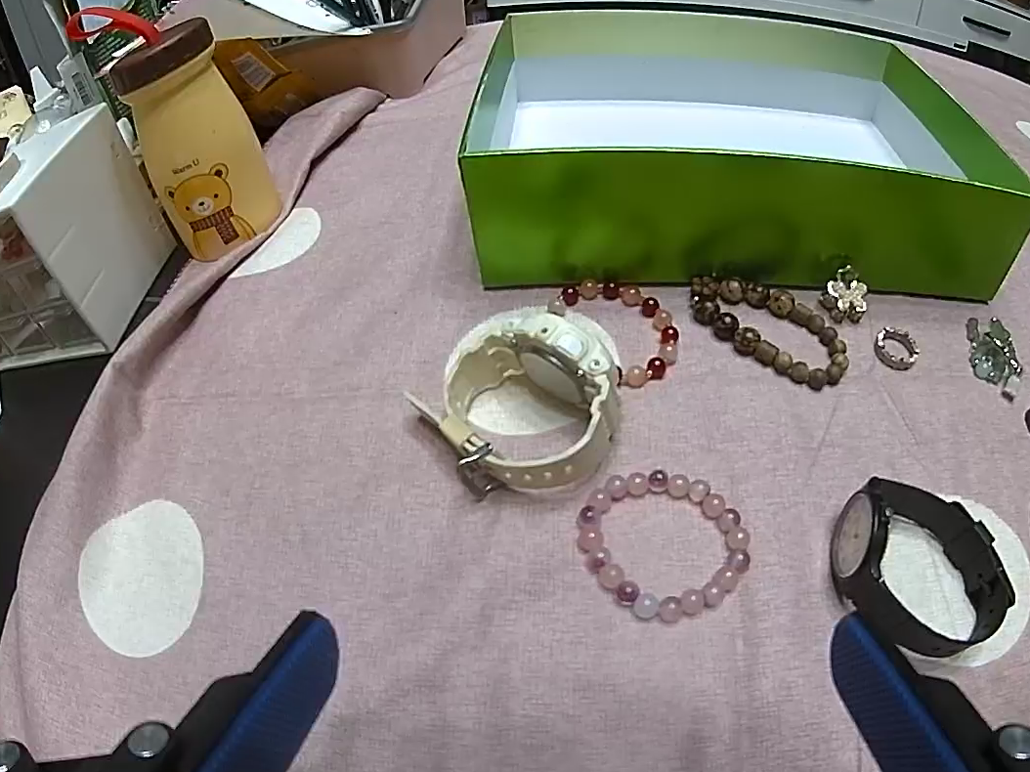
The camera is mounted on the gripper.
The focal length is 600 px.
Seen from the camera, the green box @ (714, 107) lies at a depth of 37.8 centimeters.
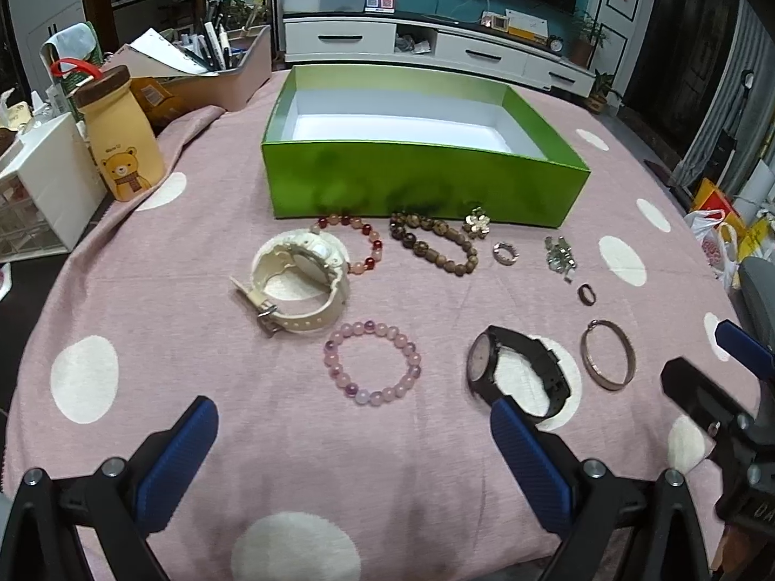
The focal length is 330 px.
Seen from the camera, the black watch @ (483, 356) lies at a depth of 18.4 centimeters.
